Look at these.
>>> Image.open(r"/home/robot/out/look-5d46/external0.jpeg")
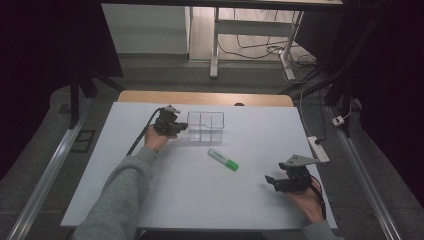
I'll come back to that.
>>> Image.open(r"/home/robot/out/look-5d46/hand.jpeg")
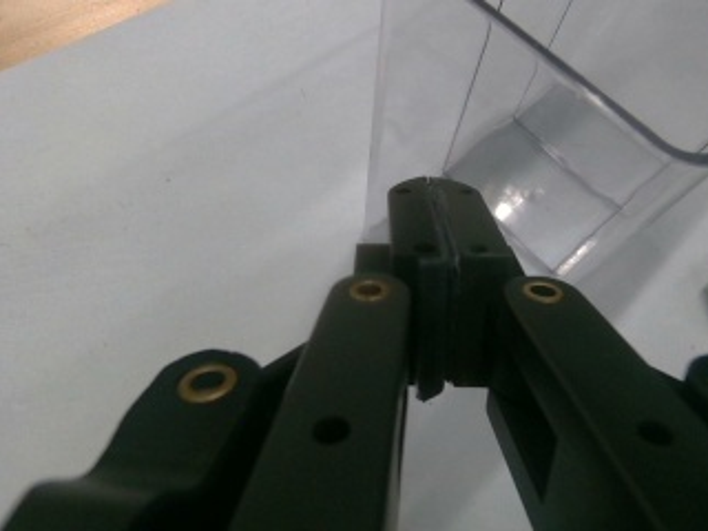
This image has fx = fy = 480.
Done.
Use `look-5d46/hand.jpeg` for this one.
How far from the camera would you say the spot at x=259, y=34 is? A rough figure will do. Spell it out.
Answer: Two hundred four millimetres.
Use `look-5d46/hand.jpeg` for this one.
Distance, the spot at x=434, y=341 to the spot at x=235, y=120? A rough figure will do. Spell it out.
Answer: One hundred thirty-one millimetres.
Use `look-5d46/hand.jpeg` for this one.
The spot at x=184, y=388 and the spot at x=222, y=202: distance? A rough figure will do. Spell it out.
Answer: One hundred eleven millimetres.
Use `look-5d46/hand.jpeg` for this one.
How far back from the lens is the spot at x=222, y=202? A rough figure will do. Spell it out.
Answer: One hundred sixty-seven millimetres.
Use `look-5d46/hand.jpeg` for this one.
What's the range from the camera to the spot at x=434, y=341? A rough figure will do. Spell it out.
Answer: Eighty-eight millimetres.
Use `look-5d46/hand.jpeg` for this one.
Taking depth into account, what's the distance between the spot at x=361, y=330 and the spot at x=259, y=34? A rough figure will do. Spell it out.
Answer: One hundred seventy-four millimetres.
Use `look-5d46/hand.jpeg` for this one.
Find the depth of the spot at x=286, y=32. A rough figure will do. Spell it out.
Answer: Two hundred five millimetres.
